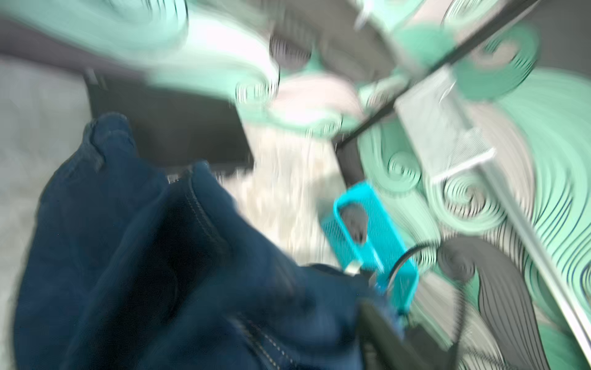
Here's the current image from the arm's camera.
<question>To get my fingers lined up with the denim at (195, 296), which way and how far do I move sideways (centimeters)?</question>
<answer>left by 3.7</answer>
